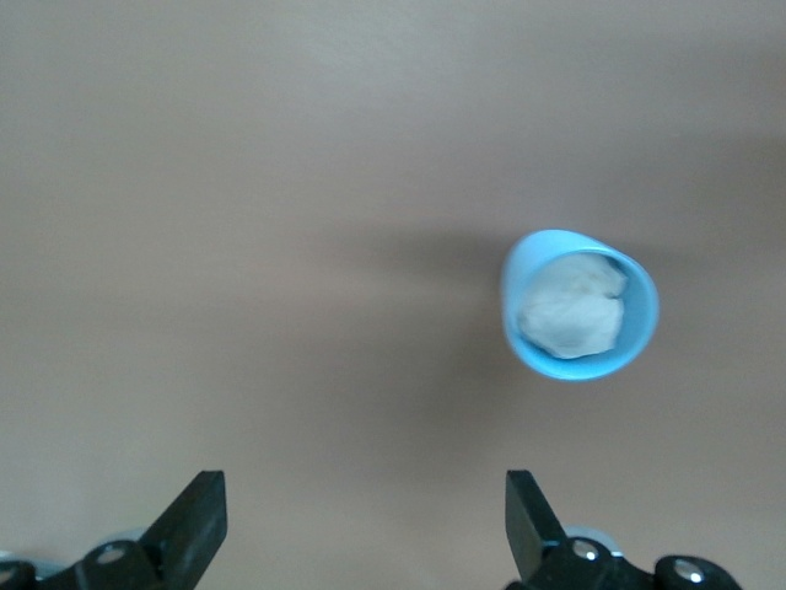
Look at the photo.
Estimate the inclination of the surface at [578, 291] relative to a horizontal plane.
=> approximately 18 degrees
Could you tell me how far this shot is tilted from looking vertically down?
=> approximately 21 degrees
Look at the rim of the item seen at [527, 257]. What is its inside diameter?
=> approximately 71 millimeters
